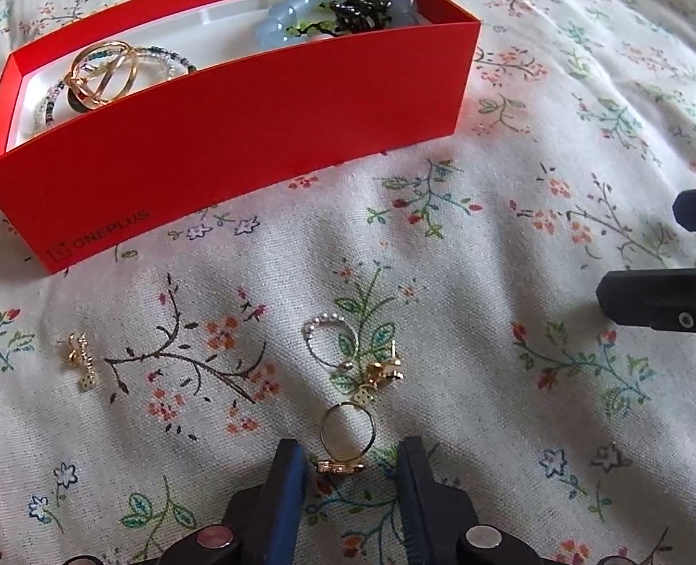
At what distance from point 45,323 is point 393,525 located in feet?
0.44

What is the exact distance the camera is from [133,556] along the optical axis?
3.83 inches

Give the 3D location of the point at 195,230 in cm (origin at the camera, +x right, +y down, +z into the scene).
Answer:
(-5.4, -1.9, 15.2)

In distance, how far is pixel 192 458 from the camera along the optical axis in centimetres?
11.4

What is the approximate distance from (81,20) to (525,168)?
8.05 inches

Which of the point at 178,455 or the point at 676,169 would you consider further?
the point at 676,169

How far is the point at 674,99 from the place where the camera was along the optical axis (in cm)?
21.6

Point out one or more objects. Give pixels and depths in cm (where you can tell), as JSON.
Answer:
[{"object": "gold ring", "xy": [347, 438]}, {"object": "silver pearl ring", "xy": [329, 340]}, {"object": "red box", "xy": [247, 123], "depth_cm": 13.9}, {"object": "gold earring", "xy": [383, 374], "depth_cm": 12.9}]

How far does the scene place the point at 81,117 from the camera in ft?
0.35

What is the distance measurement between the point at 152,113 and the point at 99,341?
7.4cm

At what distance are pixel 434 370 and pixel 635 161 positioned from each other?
154 mm

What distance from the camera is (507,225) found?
6.09 inches

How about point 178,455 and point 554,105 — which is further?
point 554,105

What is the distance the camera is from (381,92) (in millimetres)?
152

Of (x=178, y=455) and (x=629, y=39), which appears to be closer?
(x=178, y=455)

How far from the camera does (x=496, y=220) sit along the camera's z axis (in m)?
0.16

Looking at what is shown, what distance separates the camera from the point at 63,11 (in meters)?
0.23

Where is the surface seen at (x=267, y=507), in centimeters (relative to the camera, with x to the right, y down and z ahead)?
(-1.7, 4.7, 8.4)
